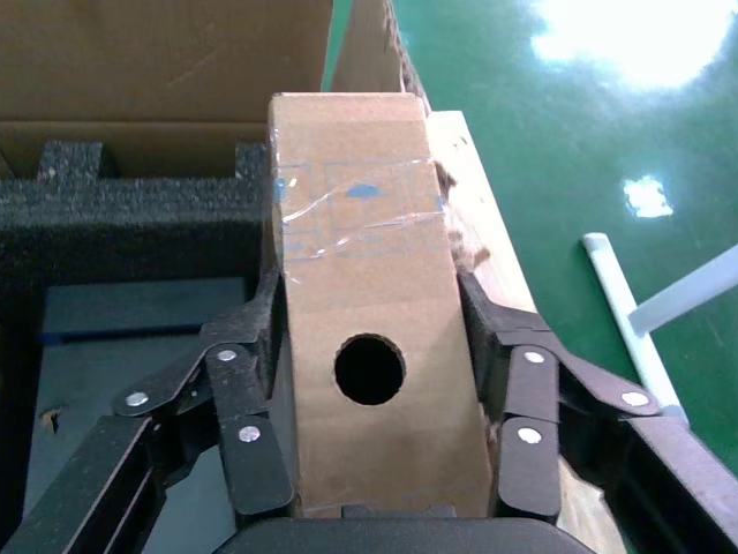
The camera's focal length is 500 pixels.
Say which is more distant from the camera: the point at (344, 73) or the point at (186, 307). point at (186, 307)
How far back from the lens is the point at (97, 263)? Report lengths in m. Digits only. 0.376
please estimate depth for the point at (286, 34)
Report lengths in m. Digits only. 0.341
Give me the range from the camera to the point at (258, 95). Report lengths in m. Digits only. 0.378
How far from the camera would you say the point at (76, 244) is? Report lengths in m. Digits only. 0.352
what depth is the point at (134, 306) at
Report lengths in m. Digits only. 0.400
